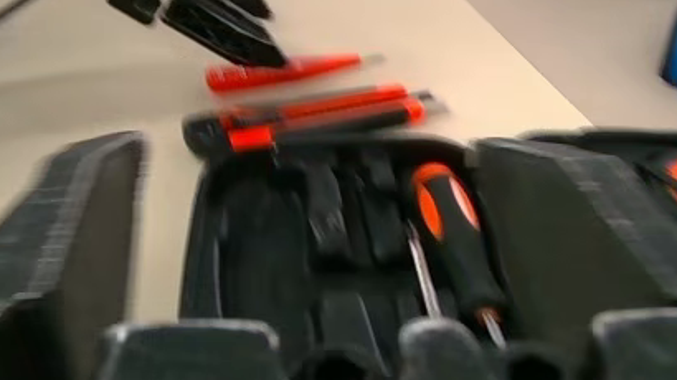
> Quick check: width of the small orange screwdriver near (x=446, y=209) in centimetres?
2.0 centimetres.
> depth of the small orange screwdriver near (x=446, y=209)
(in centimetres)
28.1 centimetres.
